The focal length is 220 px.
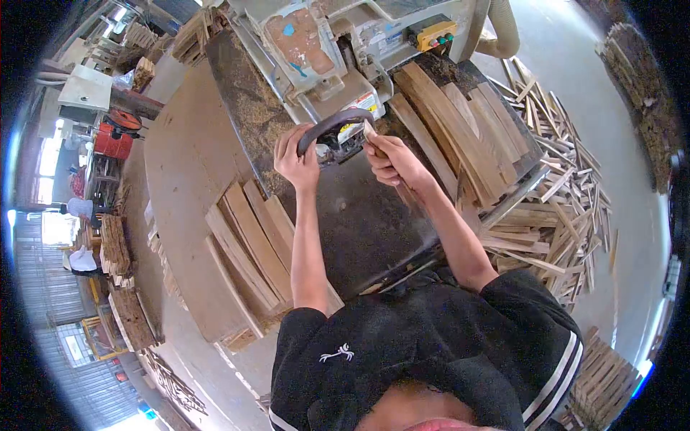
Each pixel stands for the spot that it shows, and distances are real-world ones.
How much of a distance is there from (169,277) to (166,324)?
1429 mm

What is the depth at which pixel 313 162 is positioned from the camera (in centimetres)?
40.7

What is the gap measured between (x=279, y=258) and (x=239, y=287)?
0.785 ft

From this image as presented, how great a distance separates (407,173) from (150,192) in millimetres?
1433

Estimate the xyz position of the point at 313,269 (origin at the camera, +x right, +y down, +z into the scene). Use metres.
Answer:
(-0.071, 0.123, 0.420)

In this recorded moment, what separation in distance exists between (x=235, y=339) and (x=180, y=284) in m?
0.408

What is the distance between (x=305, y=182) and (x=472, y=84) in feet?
2.108

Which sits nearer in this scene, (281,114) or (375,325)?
(375,325)

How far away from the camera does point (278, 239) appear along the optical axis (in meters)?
0.703

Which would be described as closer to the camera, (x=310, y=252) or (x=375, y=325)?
(x=375, y=325)

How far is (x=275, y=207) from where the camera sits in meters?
0.714

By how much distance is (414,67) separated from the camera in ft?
1.816

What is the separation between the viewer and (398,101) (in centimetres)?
61.3

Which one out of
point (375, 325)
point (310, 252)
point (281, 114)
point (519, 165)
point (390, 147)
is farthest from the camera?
point (281, 114)

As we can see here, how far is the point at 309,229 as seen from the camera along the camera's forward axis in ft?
1.424

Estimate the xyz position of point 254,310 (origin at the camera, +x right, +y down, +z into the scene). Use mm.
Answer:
(-363, 393, 720)

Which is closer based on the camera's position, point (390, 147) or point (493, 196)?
point (390, 147)

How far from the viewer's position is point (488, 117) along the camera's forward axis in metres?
0.537

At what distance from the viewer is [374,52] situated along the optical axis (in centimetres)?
50.4

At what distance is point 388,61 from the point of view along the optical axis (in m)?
0.558

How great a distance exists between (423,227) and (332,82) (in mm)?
466

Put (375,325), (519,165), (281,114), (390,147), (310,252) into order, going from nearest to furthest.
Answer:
(375,325)
(390,147)
(310,252)
(519,165)
(281,114)

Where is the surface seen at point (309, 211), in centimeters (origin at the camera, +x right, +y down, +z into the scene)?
(-8.1, 0.9, 43.5)
